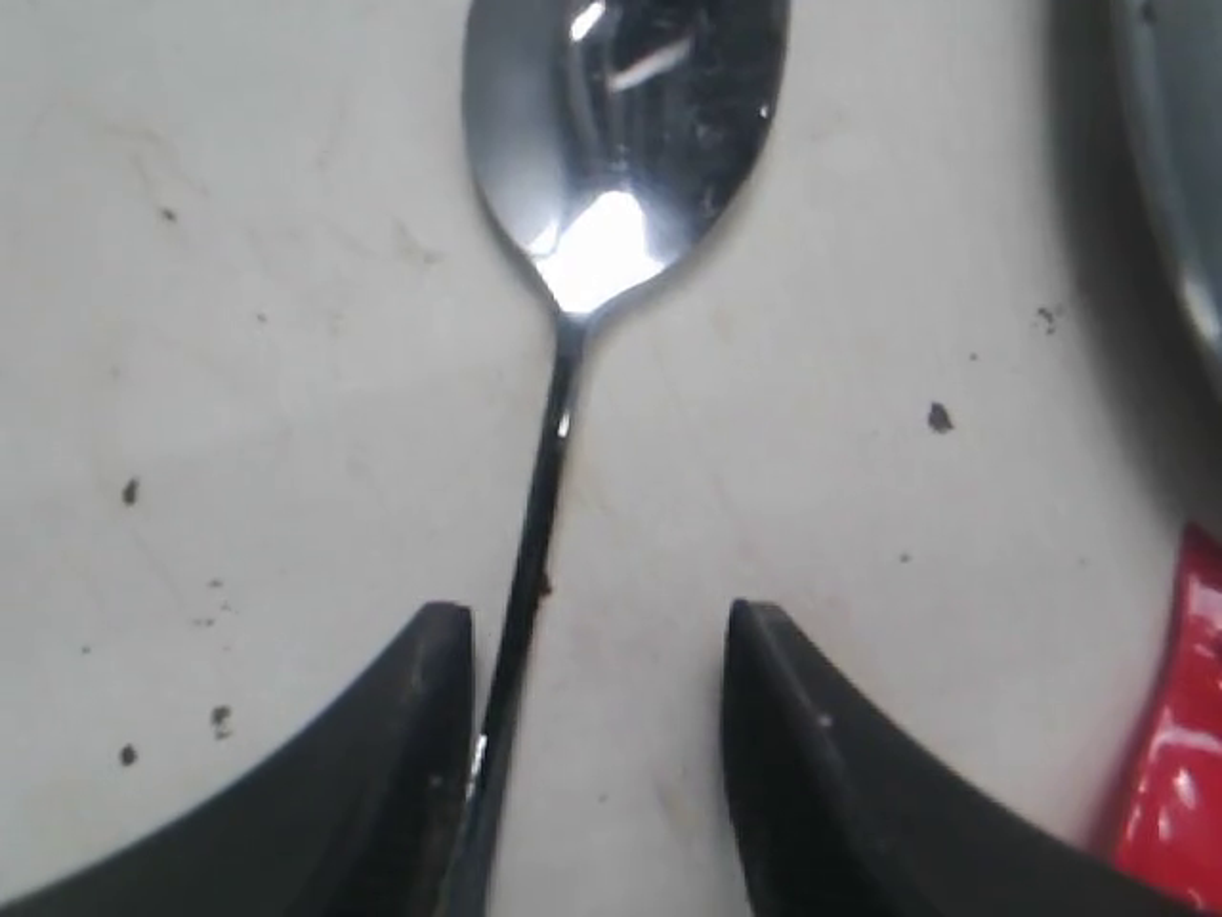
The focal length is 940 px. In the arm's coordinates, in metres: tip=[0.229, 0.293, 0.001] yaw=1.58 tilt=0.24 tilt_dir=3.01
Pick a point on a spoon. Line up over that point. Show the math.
Spoon: pixel (617, 115)
Where the gripper would land: (600, 642)
Offset right in the picture ≈ 0.001 m
Offset up in the picture ≈ 0.069 m
Picture right, in the arm's axes = (cos(yaw), sin(yaw)) = (cos(1.58), sin(1.58)) = (-0.009, 1.000)
Picture up, in the arm's axes = (-sin(yaw), cos(yaw)) = (-1.000, -0.009)
Move = offset right × picture right + offset up × picture up = 0.001 × (-0.009, 1.000) + 0.069 × (-1.000, -0.009) = (-0.069, 0.000) m
New position = tip + move = (0.229, 0.293) + (-0.069, 0.000) = (0.160, 0.293) m
Distance to move = √((-0.069)² + 0.000²) = 0.069 m
Lined up to begin with (within 0.02 m)? 0.069 ≥ 0.02, so no
